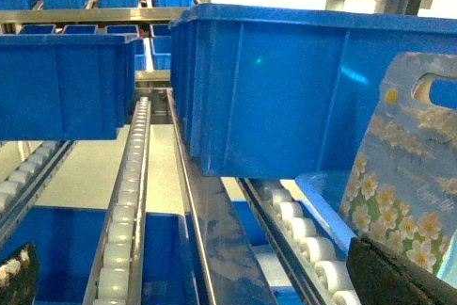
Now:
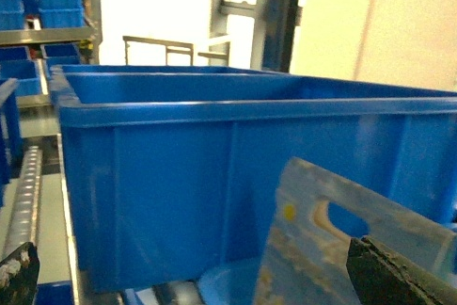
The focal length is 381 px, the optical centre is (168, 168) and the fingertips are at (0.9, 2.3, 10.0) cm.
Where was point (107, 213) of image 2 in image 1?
[224, 101]
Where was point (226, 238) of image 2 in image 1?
[325, 144]
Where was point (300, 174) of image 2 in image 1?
[406, 62]
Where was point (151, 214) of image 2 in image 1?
[262, 108]
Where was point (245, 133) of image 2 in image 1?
[356, 45]
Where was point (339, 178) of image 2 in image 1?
[445, 55]
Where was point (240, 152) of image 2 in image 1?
[348, 63]
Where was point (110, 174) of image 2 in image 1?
[233, 62]
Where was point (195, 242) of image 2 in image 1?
[297, 139]
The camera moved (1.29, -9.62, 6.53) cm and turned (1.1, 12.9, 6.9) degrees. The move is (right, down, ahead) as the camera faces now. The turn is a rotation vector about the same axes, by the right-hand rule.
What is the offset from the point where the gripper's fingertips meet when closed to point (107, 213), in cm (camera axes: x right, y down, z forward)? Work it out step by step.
Same point in image 1: (224, 101)
Lens distortion: small
Corrected for the turn = (224, 101) rotated by (-1.1, -12.9, -6.9) degrees = (130, 108)
Parallax in y = 108 - 213 = -105 px
Pixels from centre = 108 - 168 = -60 px
Depth = (focal length * move down - pixels from centre * move ahead) / parallax = (381 * (-9.62) - (-60) * 6.53) / (-105) = (-3665.22 - (-391.8)) / (-105) = -3273.42 / (-105) = 31.2 cm
Right of the camera = (x - centre x) * depth / focal length = (107 - 168) * 31.2 / 381 = -5.0 cm
Down from the camera = (y - centre y) * depth / focal length = (213 - 168) * 31.2 / 381 = 3.7 cm
Offset = (right, down, depth) - fingertips = (-5.0, 3.7, 31.2) - (0.9, 2.3, 10.0) = (-5.9, 1.4, 21.2) cm
Between the fingers? no
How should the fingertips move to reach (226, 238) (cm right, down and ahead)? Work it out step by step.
Same point in image 1: (325, 144)
Lens distortion: small
Corrected for the turn = (325, 144) rotated by (-1.1, -12.9, -6.9) degrees = (229, 140)
Parallax in y = 140 - 238 = -98 px
Pixels from centre = 140 - 168 = -28 px
Depth = (focal length * move down - pixels from centre * move ahead) / parallax = (381 * (-9.62) - (-28) * 6.53) / (-98) = (-3665.22 - (-182.84)) / (-98) = -3482.38 / (-98) = 35.5 cm
Right of the camera = (x - centre x) * depth / focal length = (226 - 168) * 35.5 / 381 = 5.4 cm
Down from the camera = (y - centre y) * depth / focal length = (238 - 168) * 35.5 / 381 = 6.5 cm
Offset = (right, down, depth) - fingertips = (5.4, 6.5, 35.5) - (0.9, 2.3, 10.0) = (4.5, 4.2, 25.5) cm
Between the fingers? no
